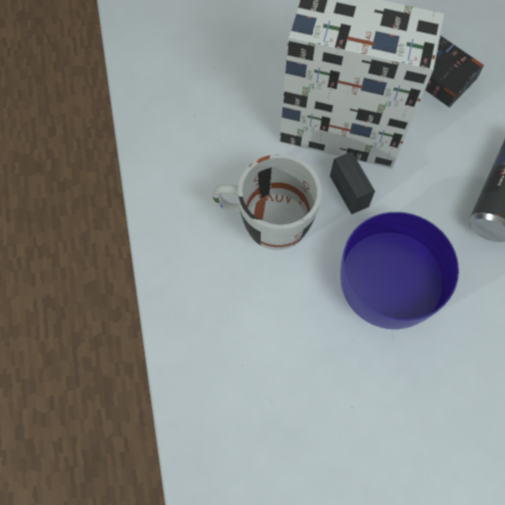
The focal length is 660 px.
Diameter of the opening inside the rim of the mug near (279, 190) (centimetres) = 7.9
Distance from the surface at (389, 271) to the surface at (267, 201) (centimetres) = 16.1
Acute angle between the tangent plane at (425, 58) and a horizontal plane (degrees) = 0
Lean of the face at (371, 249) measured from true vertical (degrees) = 90
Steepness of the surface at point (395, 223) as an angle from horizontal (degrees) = 85
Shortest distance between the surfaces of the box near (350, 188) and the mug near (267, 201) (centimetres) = 4.0
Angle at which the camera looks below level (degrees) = 68
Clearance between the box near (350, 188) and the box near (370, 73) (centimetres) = 1.4
